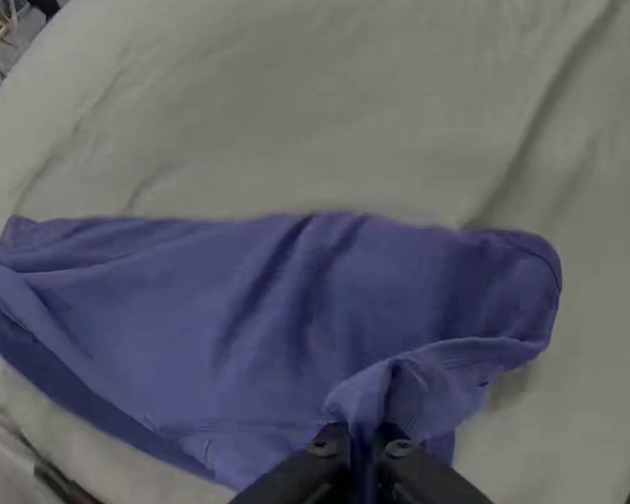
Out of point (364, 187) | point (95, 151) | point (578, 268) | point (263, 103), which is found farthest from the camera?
point (95, 151)

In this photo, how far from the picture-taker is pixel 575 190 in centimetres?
19.6

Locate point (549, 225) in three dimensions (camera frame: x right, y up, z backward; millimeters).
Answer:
(145, 18, -193)

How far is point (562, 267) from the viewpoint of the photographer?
18.1 cm

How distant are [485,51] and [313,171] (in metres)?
0.190

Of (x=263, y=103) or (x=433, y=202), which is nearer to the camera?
(x=433, y=202)

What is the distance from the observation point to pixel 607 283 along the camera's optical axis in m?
0.169

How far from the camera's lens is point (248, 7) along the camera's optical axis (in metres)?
0.401

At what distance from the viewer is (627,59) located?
22.1 centimetres

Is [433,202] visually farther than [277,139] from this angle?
No

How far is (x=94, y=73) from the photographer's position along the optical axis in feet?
1.552

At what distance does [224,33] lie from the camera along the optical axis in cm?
38.6

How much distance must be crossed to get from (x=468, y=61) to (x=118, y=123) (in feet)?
1.248

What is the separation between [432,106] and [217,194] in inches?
7.11

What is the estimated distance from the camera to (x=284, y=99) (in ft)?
0.988

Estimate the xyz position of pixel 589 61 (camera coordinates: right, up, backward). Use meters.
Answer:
(0.239, 0.178, -0.231)

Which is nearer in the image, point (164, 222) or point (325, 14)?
point (164, 222)

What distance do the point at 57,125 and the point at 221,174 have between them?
381 mm

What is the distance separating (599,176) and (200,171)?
1.022 ft

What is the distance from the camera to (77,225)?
32.0 cm

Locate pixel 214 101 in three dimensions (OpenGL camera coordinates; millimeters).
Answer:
(-102, 147, -331)

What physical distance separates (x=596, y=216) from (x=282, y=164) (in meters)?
0.228

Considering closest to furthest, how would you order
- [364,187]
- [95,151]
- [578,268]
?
[578,268]
[364,187]
[95,151]
